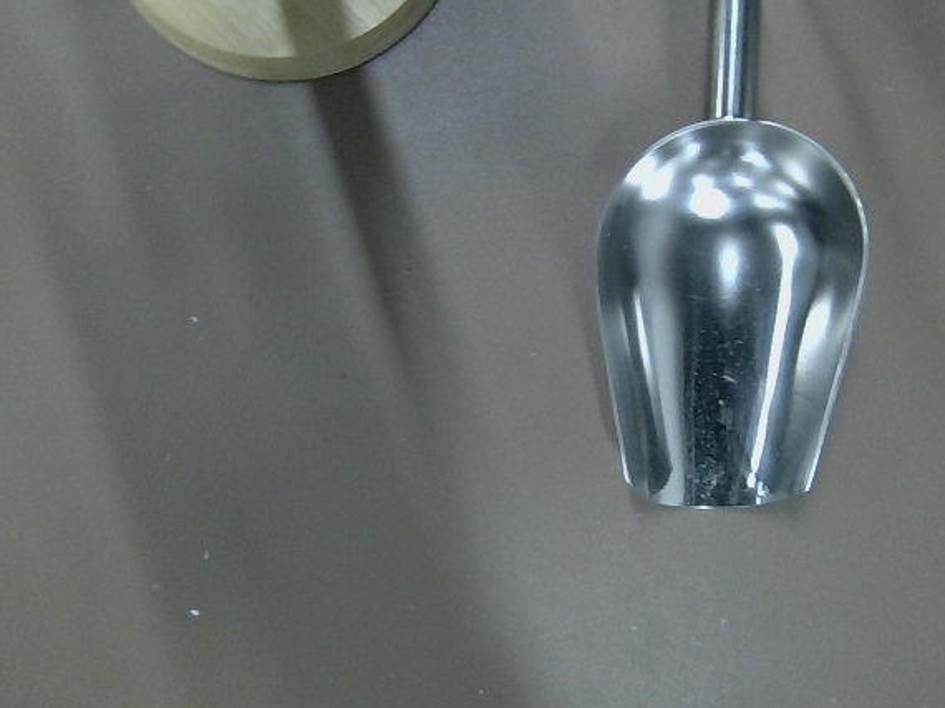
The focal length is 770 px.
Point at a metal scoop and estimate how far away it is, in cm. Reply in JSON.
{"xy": [731, 246], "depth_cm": 28.0}
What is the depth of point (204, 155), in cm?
31.1
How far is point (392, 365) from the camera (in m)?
0.310
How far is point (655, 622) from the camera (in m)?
0.307
